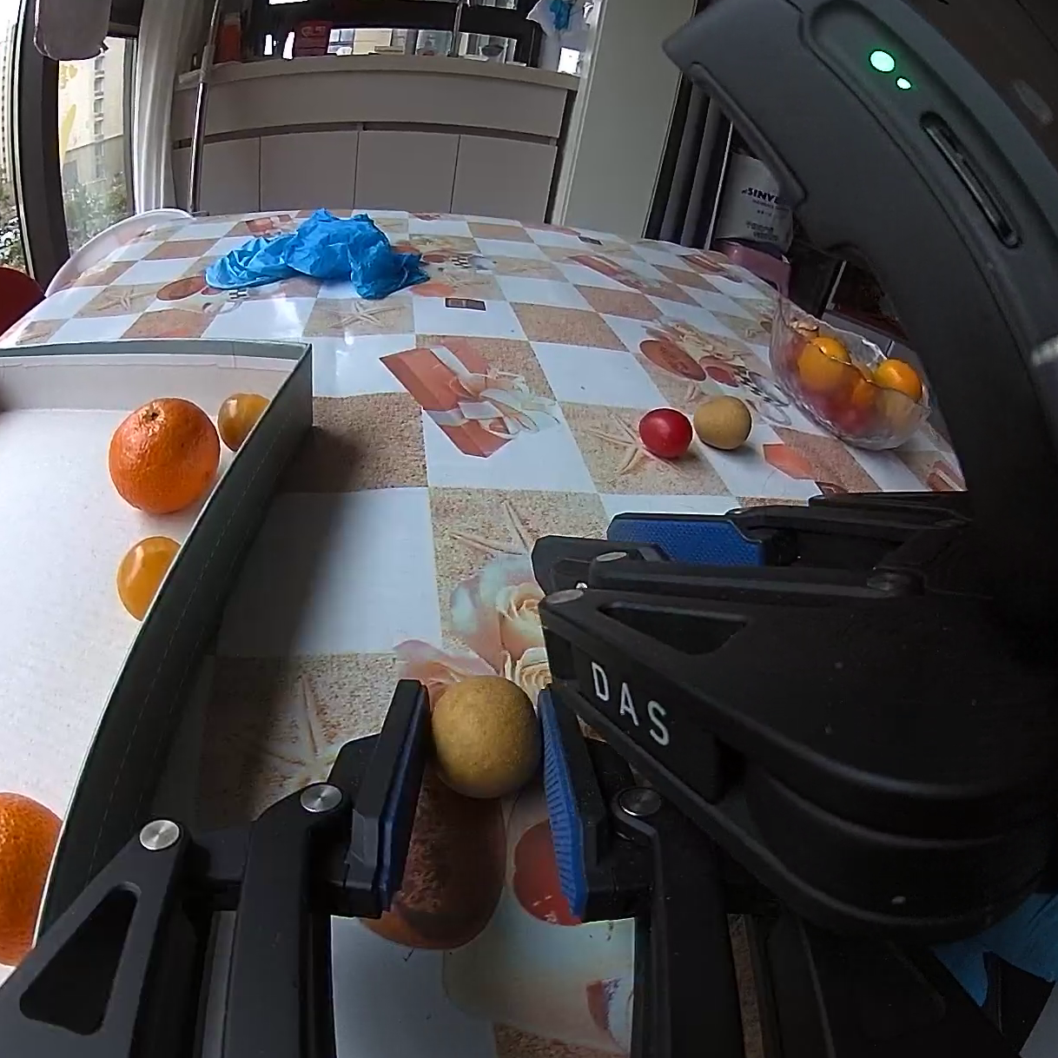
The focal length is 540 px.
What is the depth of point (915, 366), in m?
2.056
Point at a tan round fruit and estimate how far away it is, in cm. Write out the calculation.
Pixel: (485, 735)
Edges: (433, 744), (536, 731)
Size in pixels = sqrt((536 - 433)^2 + (744 - 731)^2) = 104 px
Actual size: about 2.2 cm
Depth = focal length * actual size / size in pixels = 540 * 2.2 / 104 = 11.4 cm
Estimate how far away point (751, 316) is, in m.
0.423
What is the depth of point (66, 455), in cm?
17.1
